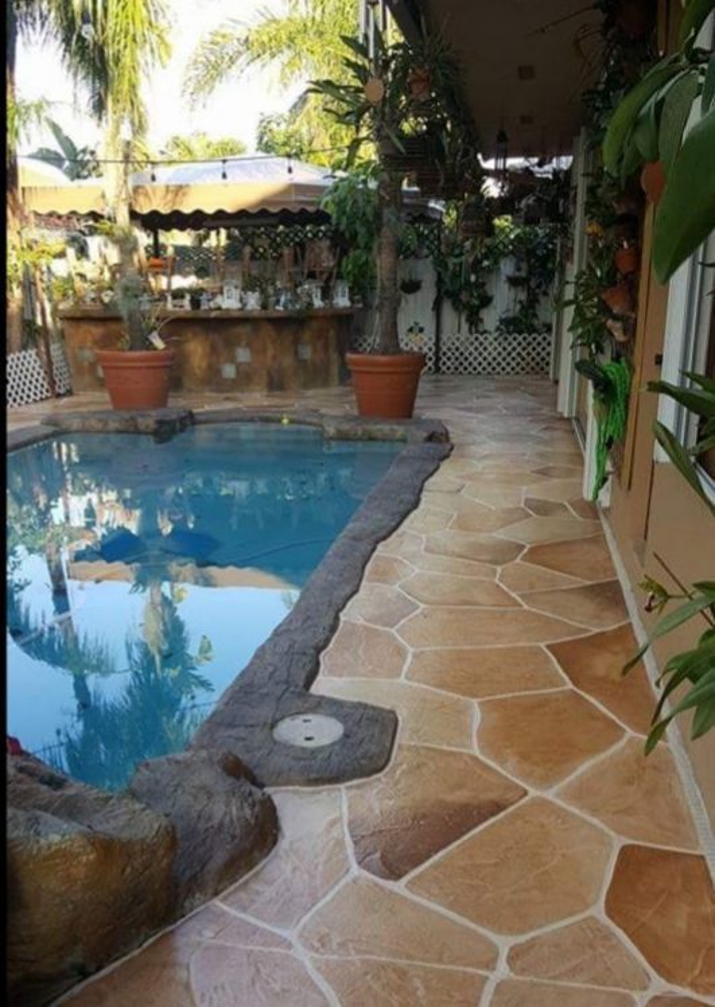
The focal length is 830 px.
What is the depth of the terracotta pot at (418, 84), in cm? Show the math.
Endpoints: (419, 66), (419, 101)
Physical span ≈ 22.3 cm
Span in the image = 101 - 66 = 35 px
Distance = focal length × physical span / span in the image = 830 × 22.3 / 35 = 528.8 cm
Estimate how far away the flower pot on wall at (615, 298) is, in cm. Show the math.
Endpoints: (618, 283), (618, 314)
Physical span ≈ 14.0 cm
Span in the image = 314 - 283 = 31 px
Distance = focal length × physical span / span in the image = 830 × 14.0 / 31 = 374.8 cm
